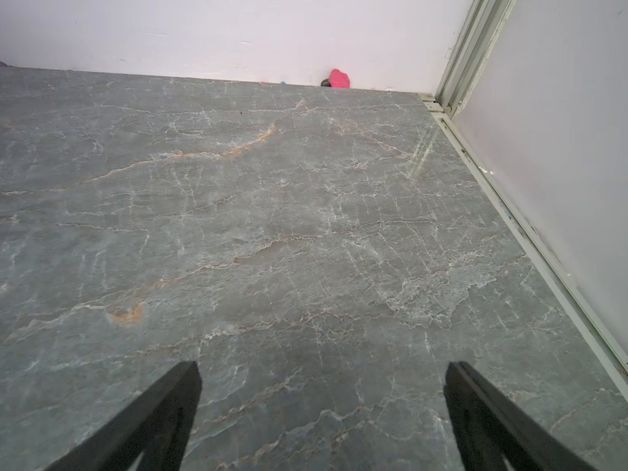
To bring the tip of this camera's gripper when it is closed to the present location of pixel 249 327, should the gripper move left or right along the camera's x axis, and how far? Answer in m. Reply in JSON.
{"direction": "left", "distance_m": 0.043}

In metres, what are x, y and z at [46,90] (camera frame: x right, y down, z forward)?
(-0.299, -0.151, 0.298)

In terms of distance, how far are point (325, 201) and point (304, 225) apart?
33 millimetres

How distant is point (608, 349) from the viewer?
199 mm

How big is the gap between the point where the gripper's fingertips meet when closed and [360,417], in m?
0.071

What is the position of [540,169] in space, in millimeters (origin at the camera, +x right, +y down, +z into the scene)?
(253, -68, 287)

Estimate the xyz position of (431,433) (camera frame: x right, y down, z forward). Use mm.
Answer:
(64, 101, 146)

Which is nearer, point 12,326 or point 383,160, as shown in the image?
point 12,326

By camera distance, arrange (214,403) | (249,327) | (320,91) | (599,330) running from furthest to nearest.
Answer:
(320,91), (599,330), (249,327), (214,403)

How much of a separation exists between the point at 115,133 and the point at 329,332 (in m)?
0.274

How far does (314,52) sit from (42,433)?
41.0 cm

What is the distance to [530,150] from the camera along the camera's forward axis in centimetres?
29.8

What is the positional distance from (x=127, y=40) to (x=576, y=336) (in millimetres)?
519

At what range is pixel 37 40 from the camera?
30.8 centimetres

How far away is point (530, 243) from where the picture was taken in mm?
253

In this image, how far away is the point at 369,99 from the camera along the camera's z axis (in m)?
0.363

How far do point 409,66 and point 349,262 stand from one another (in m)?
0.326

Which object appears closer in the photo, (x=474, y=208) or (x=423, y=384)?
(x=423, y=384)

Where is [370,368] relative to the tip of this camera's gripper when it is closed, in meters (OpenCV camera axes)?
(0.032, 0.027, 0.065)

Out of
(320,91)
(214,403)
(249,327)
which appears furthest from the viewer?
(320,91)

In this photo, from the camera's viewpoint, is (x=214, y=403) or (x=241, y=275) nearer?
(x=214, y=403)

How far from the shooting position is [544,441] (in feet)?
0.201

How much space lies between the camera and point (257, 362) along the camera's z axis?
0.157 metres

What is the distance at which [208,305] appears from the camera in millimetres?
173

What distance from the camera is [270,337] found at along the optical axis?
166mm

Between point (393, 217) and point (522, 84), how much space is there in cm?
24.9

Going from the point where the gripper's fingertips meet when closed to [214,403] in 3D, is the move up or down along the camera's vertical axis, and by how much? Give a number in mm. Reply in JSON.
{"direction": "down", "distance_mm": 35}
